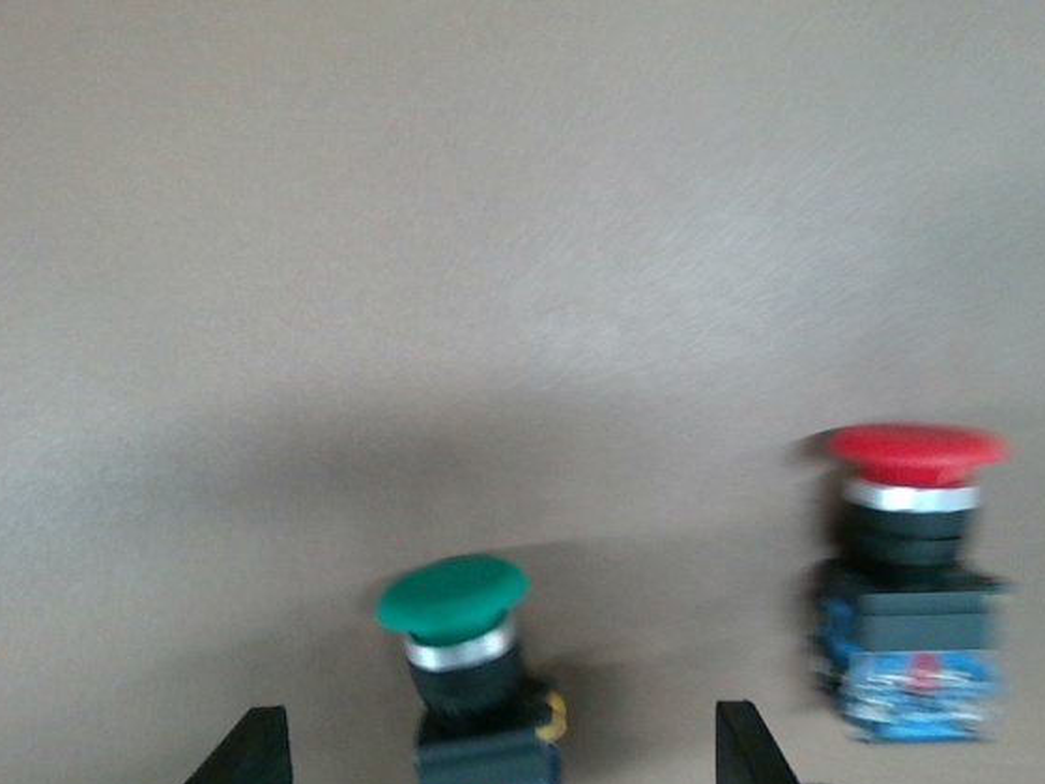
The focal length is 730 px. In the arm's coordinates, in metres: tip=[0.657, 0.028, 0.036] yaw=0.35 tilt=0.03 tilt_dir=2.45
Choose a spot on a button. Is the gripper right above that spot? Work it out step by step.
Button: at (477, 728)
Spot straight below the gripper: (506, 691)
Gap right in the image ≈ -0.007 m
Gap up in the image ≈ -0.008 m
Image right, in the arm's axes = (cos(yaw), sin(yaw)) = (cos(0.35), sin(0.35)) = (0.939, 0.343)
Image up, in the arm's axes = (-sin(yaw), cos(yaw)) = (-0.343, 0.939)
Move = gap right × image right + gap up × image up = -0.007 × (0.939, 0.343) + (-0.008) × (-0.343, 0.939) = (-0.004, -0.010) m
Goal = tip + move = (0.657, 0.028) + (-0.004, -0.010) = (0.653, 0.018) m
Length of the move = √((-0.004)² + (-0.010)²) = 0.011 m
Lined up (within 0.02 m)? 0.011 < 0.02, so yes
